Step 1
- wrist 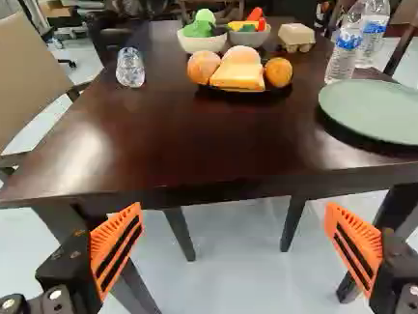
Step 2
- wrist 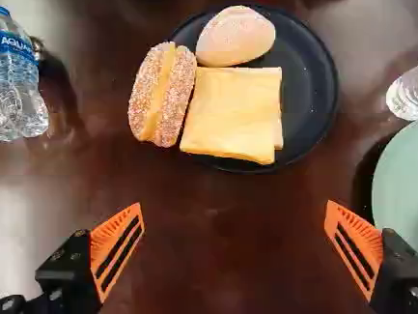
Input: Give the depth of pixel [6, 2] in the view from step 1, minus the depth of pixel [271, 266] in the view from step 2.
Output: 69.4 inches
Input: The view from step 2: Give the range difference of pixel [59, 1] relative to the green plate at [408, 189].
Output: 4.7 inches
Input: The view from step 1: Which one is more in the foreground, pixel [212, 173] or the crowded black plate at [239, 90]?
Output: pixel [212, 173]
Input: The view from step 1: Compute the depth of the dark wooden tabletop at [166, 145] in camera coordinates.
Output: 15.0 inches
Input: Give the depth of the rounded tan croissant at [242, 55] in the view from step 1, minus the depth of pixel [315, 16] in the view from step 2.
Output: 9.4 inches
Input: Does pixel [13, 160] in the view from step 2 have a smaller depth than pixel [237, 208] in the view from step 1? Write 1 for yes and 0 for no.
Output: 1
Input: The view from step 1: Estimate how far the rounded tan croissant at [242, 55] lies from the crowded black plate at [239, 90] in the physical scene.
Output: 5.3 inches
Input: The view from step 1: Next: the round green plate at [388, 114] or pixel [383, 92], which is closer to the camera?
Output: the round green plate at [388, 114]
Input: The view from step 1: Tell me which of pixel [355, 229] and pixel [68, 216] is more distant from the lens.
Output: pixel [68, 216]
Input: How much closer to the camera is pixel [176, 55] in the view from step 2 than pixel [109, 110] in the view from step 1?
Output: 8.0 inches
